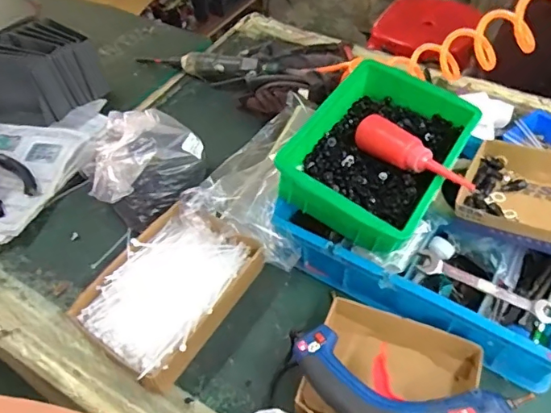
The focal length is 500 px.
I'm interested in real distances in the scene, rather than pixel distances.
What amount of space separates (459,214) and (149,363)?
39.5 cm

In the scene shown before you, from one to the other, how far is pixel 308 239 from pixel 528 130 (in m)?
0.405

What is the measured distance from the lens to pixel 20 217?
73.6 cm

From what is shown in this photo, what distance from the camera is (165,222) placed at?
68.2 cm

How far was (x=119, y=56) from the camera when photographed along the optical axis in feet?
3.537

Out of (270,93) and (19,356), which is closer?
(19,356)

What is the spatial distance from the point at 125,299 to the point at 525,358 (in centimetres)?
45.8

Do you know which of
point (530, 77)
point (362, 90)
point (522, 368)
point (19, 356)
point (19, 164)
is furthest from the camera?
point (530, 77)

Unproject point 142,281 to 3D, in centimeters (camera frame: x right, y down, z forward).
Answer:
(-16.6, 9.3, 62.9)

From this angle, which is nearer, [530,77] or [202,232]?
[202,232]

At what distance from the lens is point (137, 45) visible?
1066mm

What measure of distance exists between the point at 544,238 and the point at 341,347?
261 mm

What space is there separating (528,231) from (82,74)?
29.73 inches

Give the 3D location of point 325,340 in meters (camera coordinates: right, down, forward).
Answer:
(0.053, 0.142, 0.533)

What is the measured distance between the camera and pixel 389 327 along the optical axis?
1.887ft

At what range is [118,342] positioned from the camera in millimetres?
579

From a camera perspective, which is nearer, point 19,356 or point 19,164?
point 19,356

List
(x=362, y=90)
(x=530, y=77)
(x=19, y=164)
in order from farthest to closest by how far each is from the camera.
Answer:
1. (x=530, y=77)
2. (x=19, y=164)
3. (x=362, y=90)

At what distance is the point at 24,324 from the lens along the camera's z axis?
2.083 ft

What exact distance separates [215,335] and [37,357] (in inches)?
8.46

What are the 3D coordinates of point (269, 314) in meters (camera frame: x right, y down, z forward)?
(-0.008, 0.136, 0.634)

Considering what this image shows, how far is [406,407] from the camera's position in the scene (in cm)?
47.9

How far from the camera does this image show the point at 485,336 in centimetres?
55.0
